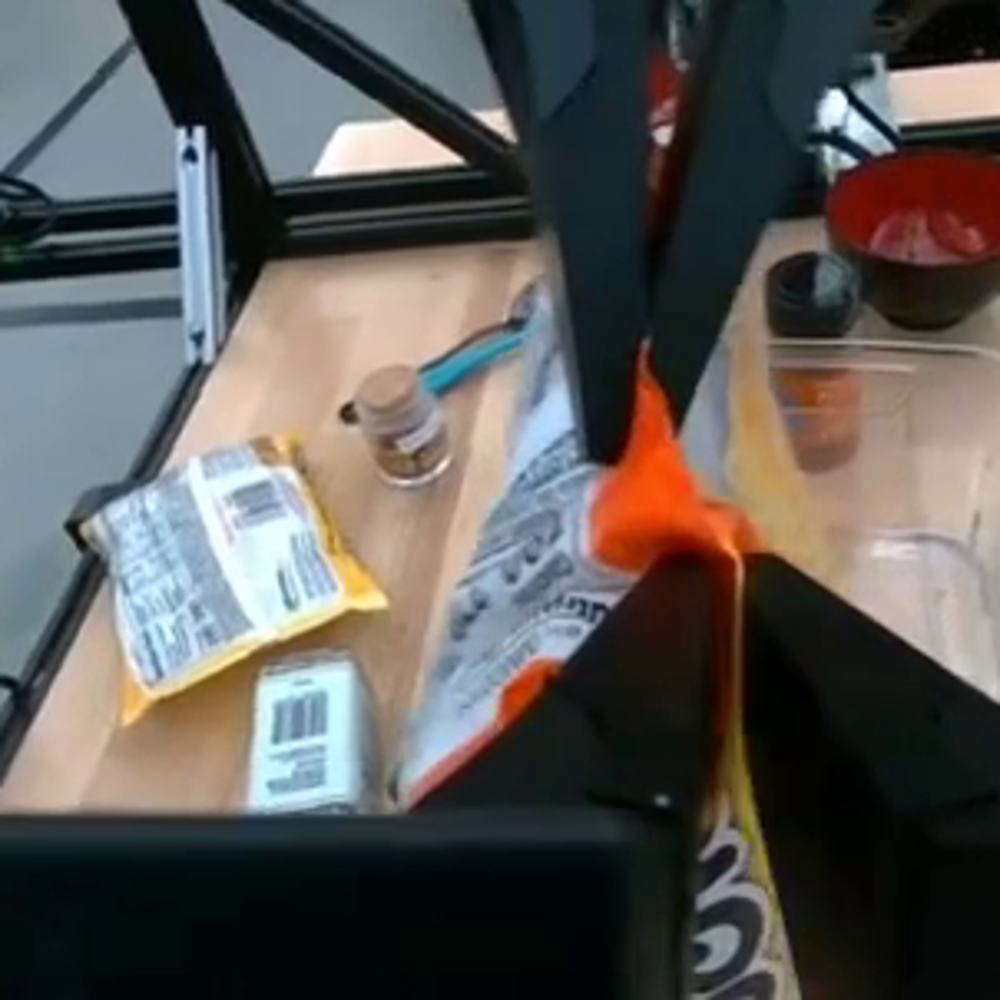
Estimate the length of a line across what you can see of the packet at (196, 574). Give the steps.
Actual span ≈ 10.7 cm
Edges: (113, 612), (327, 515)
Span in the image = √((327 − 113)² + (612 − 515)²) = 235 px
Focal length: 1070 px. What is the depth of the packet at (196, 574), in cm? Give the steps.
Depth = focal length × actual span ÷ span in the image = 1070 × 10.7 ÷ 235 = 48.7 cm
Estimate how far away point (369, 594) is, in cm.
50.0
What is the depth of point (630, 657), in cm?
7.9
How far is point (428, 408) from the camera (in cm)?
56.0
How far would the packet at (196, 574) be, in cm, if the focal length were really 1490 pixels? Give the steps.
Depth = focal length × actual span ÷ span in the image = 1490 × 10.7 ÷ 235 = 67.8 cm
